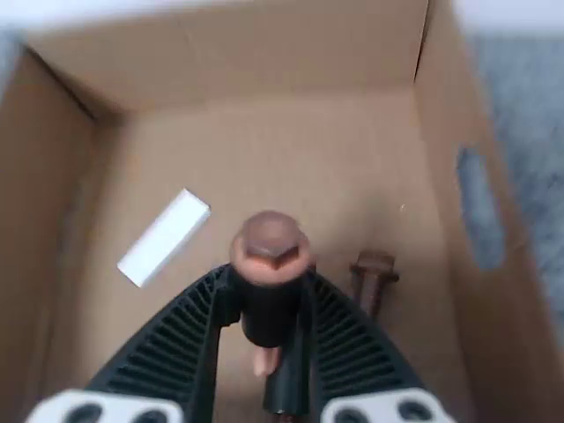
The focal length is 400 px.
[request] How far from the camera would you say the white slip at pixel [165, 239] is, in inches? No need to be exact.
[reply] 8 inches
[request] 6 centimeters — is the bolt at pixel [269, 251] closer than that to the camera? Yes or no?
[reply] no
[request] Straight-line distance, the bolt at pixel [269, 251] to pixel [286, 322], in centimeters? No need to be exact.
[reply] 3 centimeters
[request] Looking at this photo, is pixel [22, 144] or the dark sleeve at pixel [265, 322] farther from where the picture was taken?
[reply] pixel [22, 144]
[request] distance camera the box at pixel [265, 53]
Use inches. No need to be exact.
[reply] 8 inches
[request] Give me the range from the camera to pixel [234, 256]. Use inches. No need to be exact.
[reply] 4 inches
